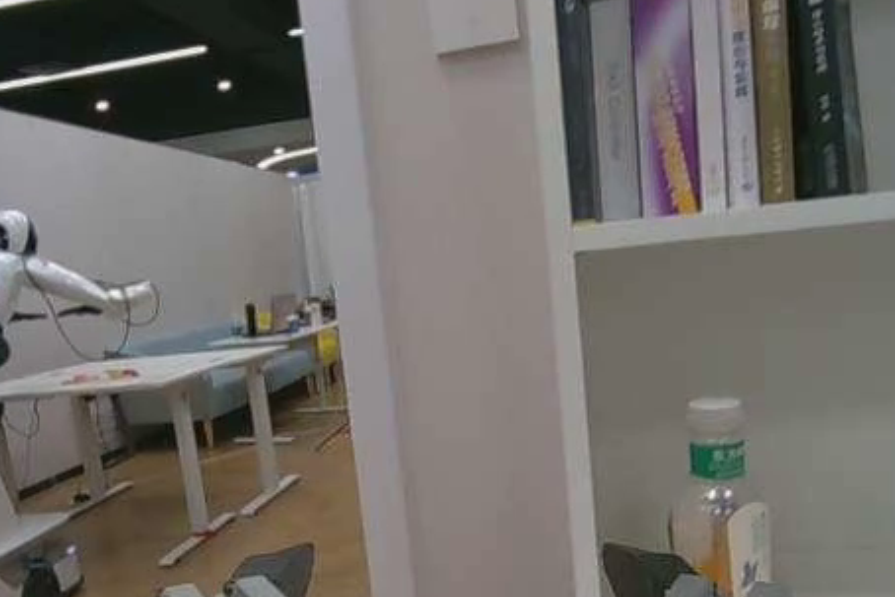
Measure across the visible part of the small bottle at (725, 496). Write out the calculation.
Physical span ~ 5.0 cm
Edges: (686, 490), (754, 501)
Apparent span = sqrt((754 - 686)**2 + (501 - 490)**2) = 69 px
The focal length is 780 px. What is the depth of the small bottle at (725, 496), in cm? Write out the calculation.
Distance = focal length * physical span / apparent span = 780 * 5.0 / 69 = 56.5 cm
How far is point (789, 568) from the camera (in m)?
0.751
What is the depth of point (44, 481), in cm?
455.4
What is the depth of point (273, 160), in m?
6.745
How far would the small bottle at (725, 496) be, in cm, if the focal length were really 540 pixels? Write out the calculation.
Distance = focal length * physical span / apparent span = 540 * 5.0 / 69 = 39.1 cm
